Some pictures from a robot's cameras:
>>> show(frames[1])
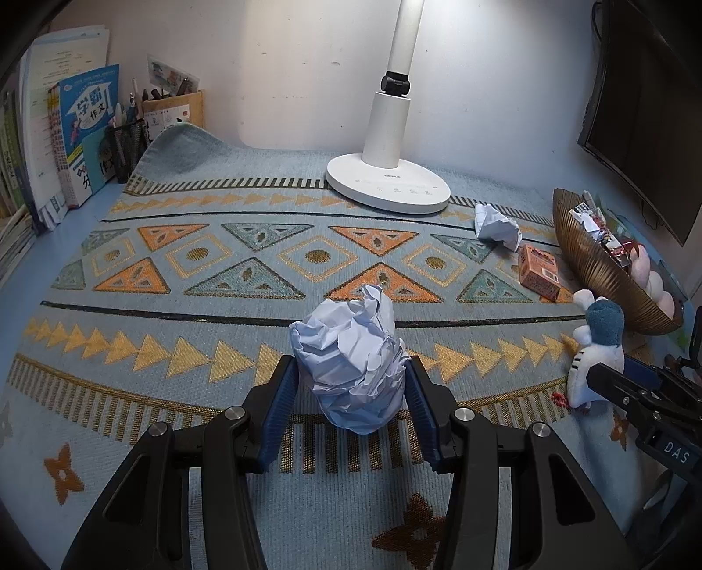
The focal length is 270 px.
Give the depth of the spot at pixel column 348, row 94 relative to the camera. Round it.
Approx. 31 cm
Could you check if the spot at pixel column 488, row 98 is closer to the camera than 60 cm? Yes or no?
Yes
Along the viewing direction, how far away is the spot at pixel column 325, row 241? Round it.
Approx. 22 cm
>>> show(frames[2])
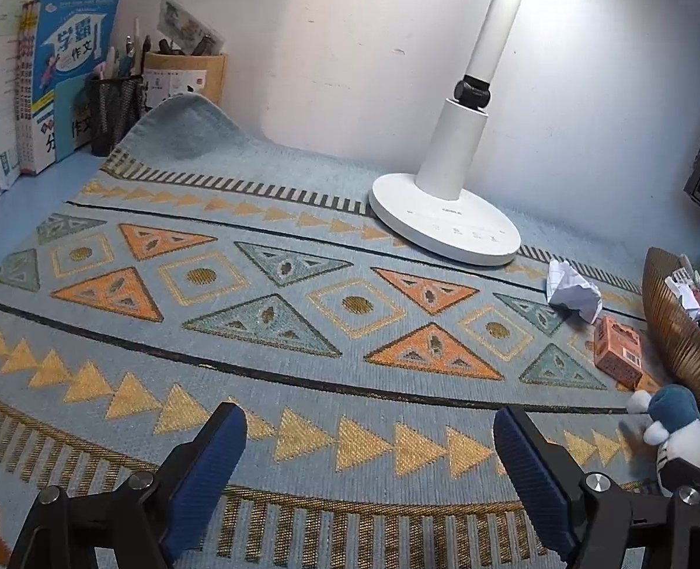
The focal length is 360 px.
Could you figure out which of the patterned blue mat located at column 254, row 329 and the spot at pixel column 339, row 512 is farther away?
The patterned blue mat located at column 254, row 329
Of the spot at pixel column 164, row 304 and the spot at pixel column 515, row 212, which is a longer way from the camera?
The spot at pixel column 515, row 212
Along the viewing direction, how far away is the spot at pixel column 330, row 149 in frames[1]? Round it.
Approx. 38 cm
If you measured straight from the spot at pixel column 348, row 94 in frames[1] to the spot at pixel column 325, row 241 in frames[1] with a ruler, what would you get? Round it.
Approx. 26 cm
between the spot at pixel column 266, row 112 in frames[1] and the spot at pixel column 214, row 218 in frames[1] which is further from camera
The spot at pixel column 266, row 112 in frames[1]
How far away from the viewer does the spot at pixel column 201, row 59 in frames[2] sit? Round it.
Approx. 29 cm
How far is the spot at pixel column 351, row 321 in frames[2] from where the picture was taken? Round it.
Approx. 21 cm
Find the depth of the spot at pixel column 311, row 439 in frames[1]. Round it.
Approx. 11 cm
